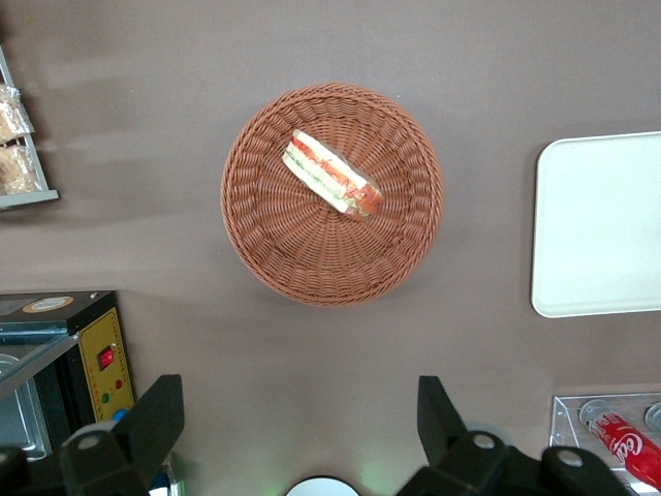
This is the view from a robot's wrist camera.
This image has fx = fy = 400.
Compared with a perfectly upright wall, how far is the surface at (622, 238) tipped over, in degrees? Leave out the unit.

90

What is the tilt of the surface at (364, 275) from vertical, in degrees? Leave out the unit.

42

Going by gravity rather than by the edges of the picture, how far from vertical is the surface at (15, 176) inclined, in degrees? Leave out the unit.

89

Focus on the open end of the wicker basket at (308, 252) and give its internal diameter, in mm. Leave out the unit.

274

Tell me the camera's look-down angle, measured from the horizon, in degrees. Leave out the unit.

76

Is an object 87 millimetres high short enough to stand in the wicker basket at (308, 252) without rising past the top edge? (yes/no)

No.

